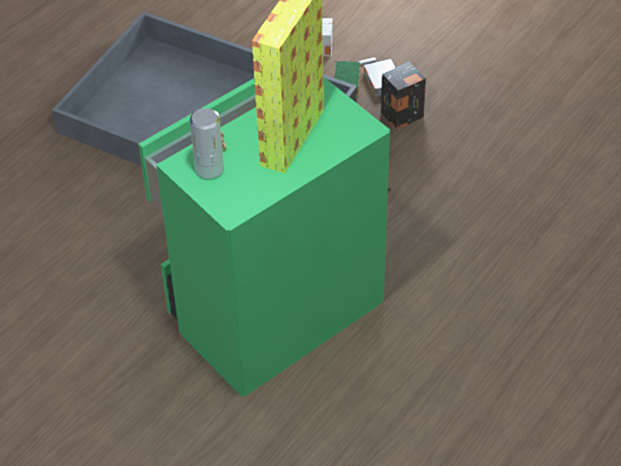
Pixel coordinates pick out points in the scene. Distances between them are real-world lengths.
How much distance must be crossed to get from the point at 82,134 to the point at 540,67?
113.3 centimetres

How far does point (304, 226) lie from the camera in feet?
8.829

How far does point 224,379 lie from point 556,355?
2.254ft

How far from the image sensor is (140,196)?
10.799ft

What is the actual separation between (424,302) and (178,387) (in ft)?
1.830

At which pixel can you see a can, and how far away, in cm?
(207, 143), 254.7 cm

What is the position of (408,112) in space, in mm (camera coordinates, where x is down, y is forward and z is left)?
(-285, 3400, -230)

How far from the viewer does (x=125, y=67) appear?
357.7cm

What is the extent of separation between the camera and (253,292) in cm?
271.0

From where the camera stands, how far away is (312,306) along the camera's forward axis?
2888 millimetres

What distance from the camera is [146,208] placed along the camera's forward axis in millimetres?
3267

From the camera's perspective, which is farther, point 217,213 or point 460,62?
point 460,62

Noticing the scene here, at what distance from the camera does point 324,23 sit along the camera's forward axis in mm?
3571

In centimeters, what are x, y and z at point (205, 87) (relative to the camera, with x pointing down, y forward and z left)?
(-35.5, 352.4, 25.8)

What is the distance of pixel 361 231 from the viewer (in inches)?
111.84

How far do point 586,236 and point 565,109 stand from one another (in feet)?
1.331

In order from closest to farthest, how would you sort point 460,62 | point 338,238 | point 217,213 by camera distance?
point 217,213 → point 338,238 → point 460,62

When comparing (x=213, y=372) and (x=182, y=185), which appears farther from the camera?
(x=213, y=372)
